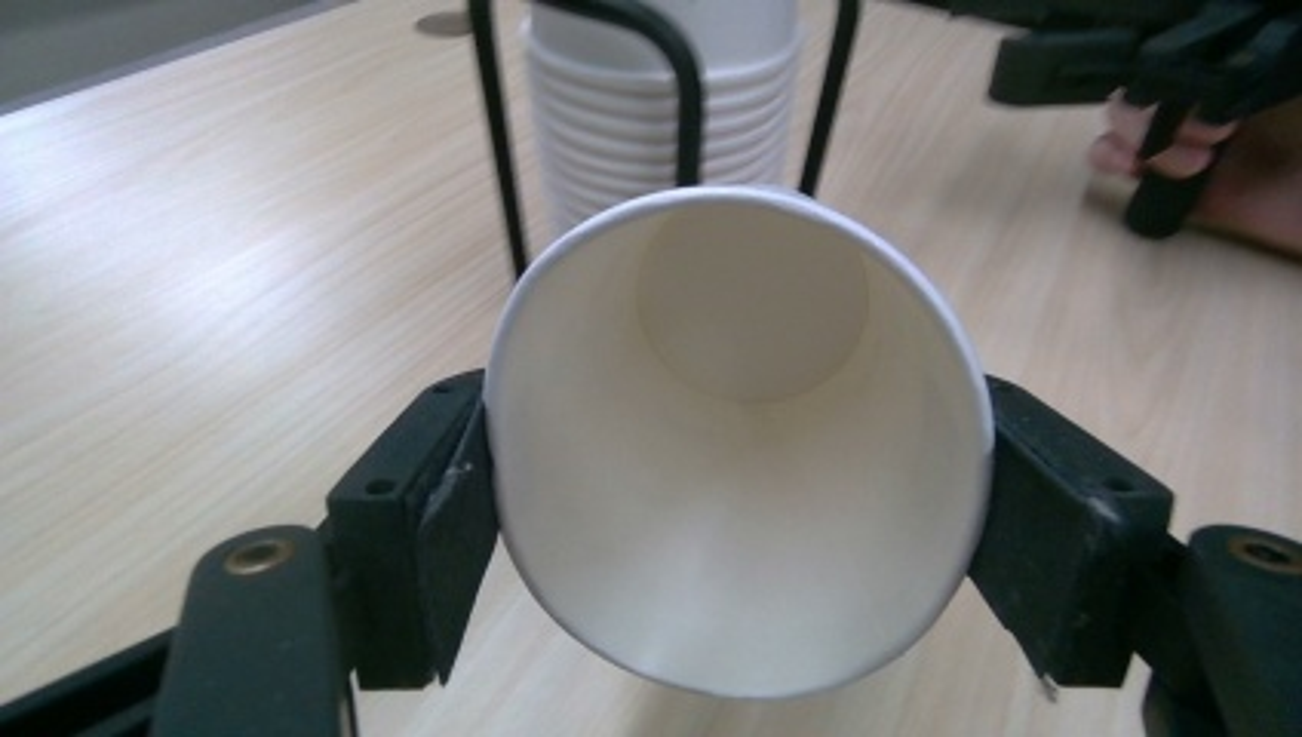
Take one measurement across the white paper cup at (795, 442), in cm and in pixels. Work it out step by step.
True size ≈ 6.2 cm
Opposite edges: (492, 442), (990, 442)
Size in the image = 990 − 492 = 498 px
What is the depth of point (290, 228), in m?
0.288
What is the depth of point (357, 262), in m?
0.274
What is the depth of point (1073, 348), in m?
0.258
